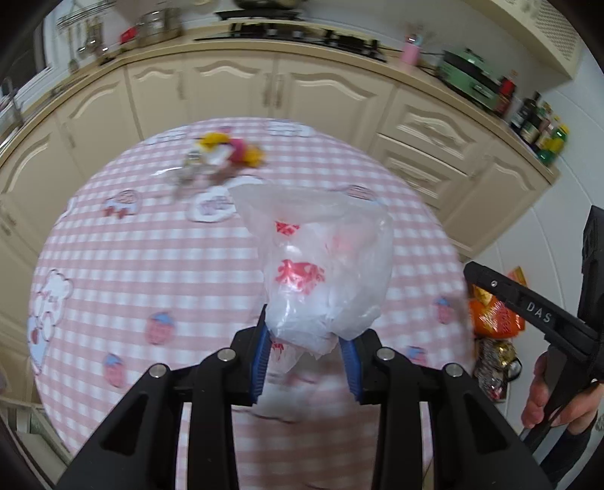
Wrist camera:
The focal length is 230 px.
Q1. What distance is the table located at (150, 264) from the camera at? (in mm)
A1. Looks like 191mm.

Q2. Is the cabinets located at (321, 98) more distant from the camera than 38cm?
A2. yes

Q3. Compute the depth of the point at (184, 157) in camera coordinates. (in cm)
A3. I'd say 27.3cm.

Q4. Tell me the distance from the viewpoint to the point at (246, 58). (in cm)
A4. Roughly 57.9cm from the viewpoint.

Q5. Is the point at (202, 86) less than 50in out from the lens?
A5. yes

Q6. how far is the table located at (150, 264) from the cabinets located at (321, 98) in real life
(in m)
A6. About 0.757m apart.

